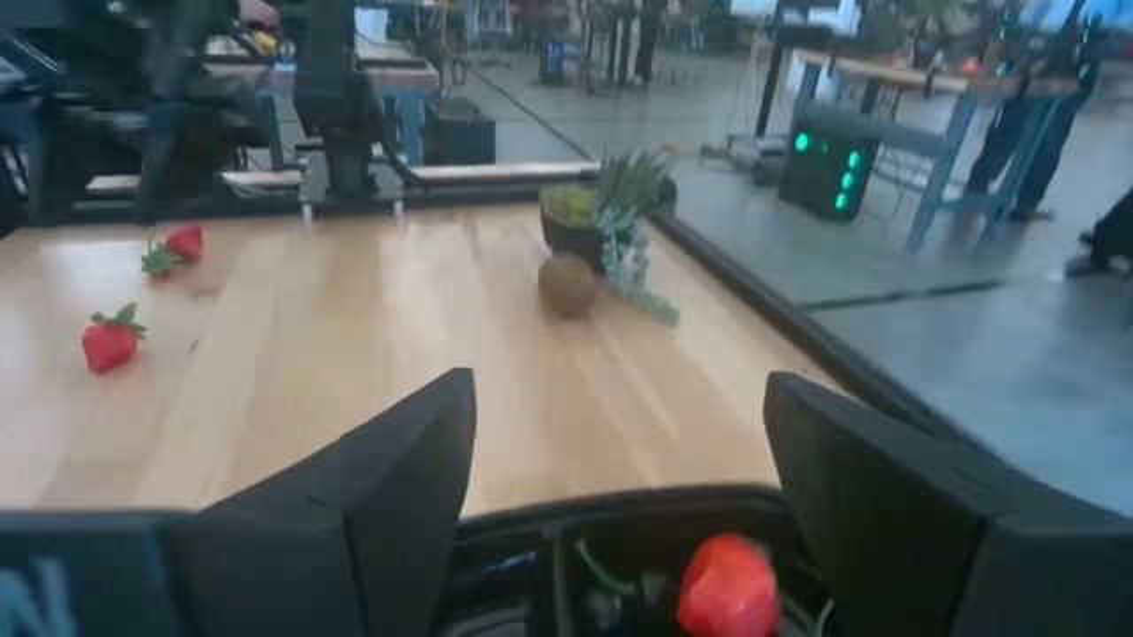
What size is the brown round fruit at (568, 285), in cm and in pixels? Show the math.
True size: about 5.5 cm
Endpoints: (545, 263), (589, 306)
Size in the image = sqrt((589 - 545)^2 + (306 - 263)^2) = 62 px
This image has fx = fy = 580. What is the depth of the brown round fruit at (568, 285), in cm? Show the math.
Depth = focal length * true size / size in the image = 580 * 5.5 / 62 = 51.5 cm
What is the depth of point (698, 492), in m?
0.276
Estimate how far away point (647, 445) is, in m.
0.373
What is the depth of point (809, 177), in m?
3.235
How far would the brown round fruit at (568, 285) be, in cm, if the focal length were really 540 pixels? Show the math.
Depth = focal length * true size / size in the image = 540 * 5.5 / 62 = 47.9 cm
